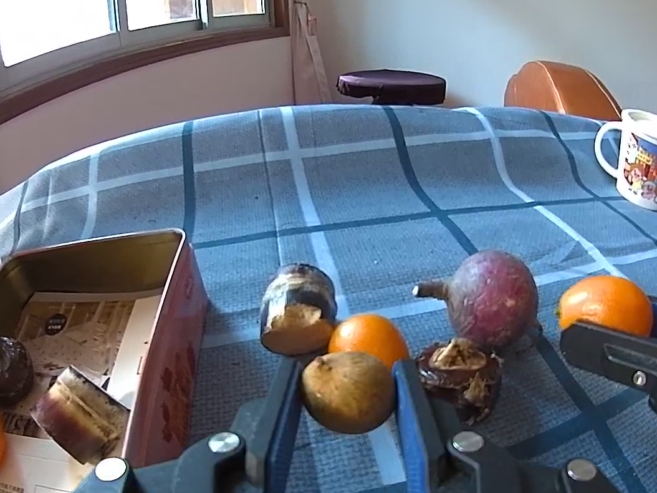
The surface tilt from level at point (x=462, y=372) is 3 deg.
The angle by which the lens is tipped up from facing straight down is 56 deg.
